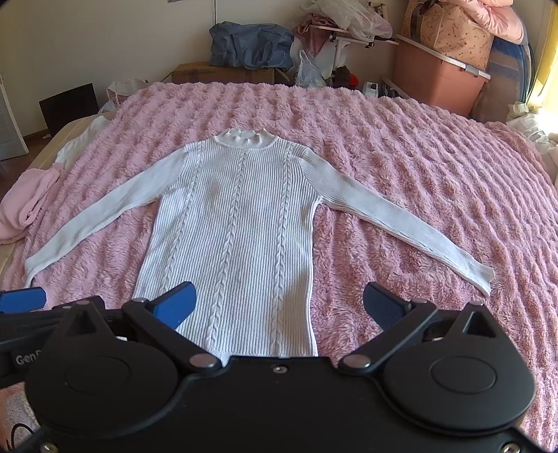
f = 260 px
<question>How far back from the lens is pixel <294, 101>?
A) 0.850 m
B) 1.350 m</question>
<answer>A)</answer>
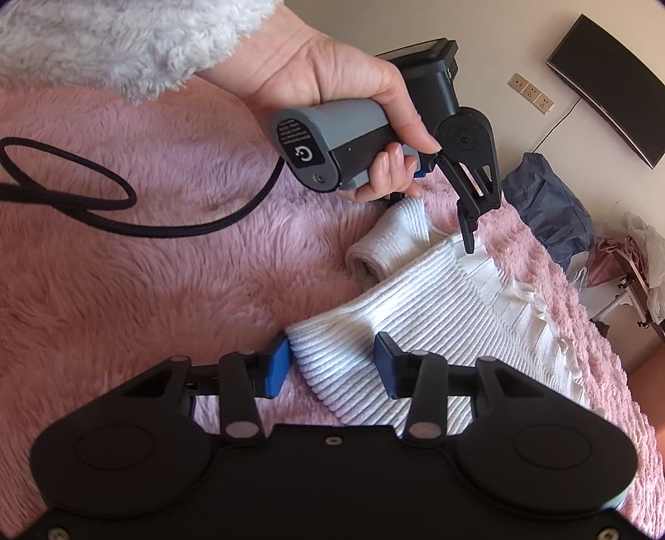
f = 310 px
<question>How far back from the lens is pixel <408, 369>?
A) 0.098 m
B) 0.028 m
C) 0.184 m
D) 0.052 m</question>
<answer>A)</answer>
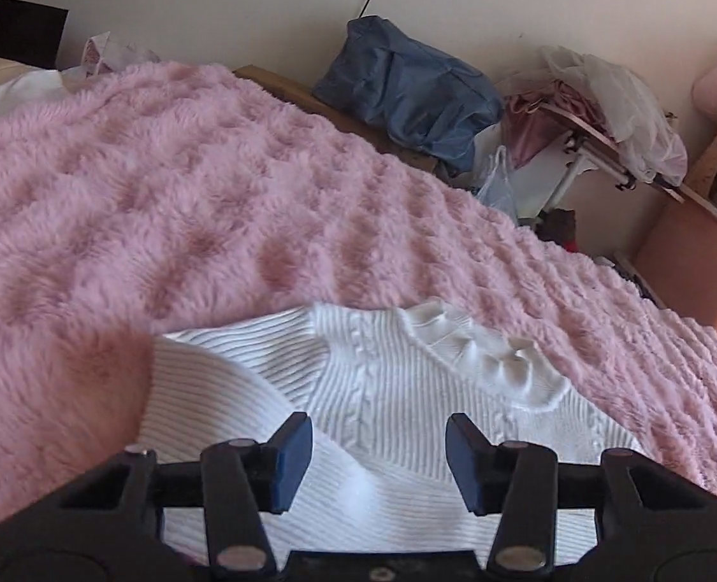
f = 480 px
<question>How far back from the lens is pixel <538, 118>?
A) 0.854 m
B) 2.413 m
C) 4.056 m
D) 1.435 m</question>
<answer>D)</answer>
